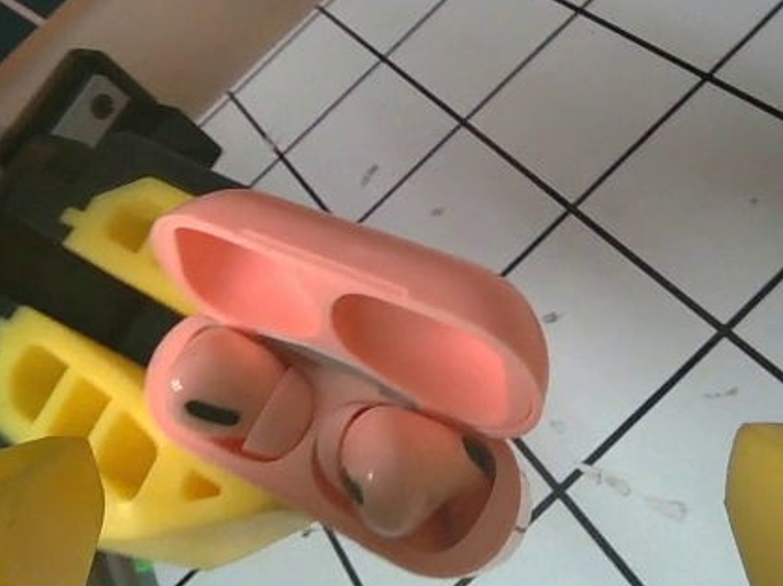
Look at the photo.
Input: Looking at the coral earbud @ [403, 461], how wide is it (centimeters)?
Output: 1.5 cm
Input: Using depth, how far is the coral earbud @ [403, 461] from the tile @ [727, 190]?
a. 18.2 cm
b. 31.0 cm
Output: b.
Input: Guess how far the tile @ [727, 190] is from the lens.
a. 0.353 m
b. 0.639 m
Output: a.
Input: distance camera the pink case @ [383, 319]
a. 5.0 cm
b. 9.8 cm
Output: b.
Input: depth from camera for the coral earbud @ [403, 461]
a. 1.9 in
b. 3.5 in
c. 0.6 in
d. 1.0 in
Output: b.
